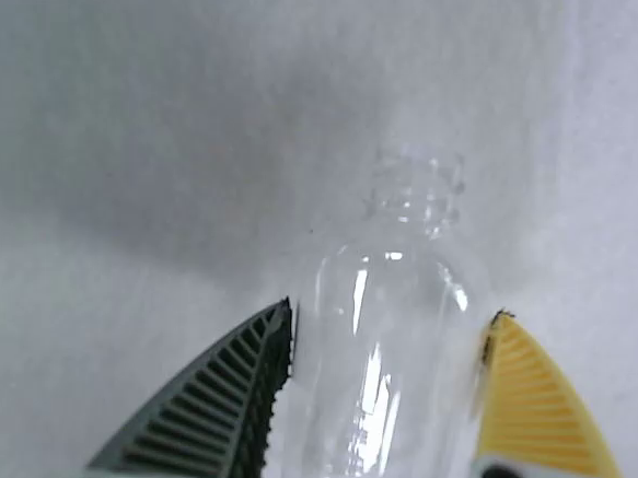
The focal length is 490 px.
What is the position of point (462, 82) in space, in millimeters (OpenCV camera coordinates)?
(34, -37, 116)

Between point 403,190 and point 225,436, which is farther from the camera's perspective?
point 403,190

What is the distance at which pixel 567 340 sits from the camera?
0.142 m

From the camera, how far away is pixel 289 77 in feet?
0.374

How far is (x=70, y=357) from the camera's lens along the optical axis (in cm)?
13.6

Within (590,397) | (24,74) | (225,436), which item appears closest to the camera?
(225,436)

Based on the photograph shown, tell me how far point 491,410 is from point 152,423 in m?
0.062

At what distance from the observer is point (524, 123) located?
0.120 metres

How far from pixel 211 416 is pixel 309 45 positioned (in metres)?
0.081

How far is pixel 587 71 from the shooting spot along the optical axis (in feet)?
0.382

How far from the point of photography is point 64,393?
0.459 feet

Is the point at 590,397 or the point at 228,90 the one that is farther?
the point at 590,397

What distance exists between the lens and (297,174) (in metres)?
0.122

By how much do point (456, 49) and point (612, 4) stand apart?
0.121 feet

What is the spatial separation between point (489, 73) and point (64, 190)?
10.5 centimetres

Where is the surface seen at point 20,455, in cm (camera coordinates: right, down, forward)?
(-8.8, 6.3, 14.7)

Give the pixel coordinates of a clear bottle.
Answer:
(402, 253)

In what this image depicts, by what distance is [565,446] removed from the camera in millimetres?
83
